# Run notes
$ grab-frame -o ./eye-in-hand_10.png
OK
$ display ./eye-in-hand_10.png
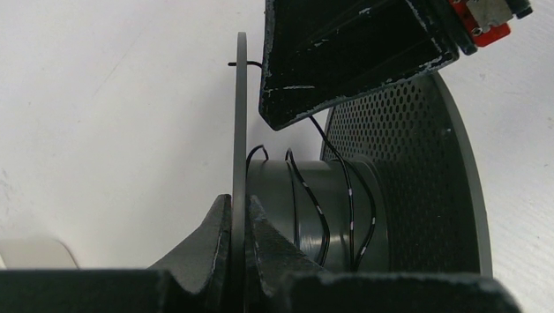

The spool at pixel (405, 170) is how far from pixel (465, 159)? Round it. Around 0.03 meters.
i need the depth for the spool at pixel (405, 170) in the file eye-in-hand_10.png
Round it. Depth: 0.17 meters.
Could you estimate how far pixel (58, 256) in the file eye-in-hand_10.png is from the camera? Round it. The depth is 0.32 meters.
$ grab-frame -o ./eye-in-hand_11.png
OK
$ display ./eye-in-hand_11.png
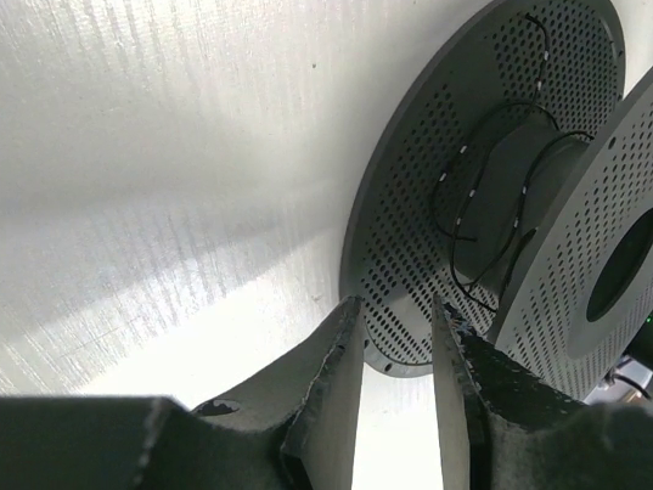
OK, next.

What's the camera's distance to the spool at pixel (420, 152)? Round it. It's about 0.19 meters away.
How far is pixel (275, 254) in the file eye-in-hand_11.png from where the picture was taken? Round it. 0.17 meters.
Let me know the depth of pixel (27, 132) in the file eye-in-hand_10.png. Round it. The depth is 0.38 meters.
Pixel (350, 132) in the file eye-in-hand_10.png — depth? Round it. Close to 0.22 meters.
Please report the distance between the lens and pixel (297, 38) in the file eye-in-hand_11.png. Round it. It's about 0.14 meters away.
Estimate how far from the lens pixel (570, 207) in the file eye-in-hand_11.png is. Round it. 0.14 meters, roughly.
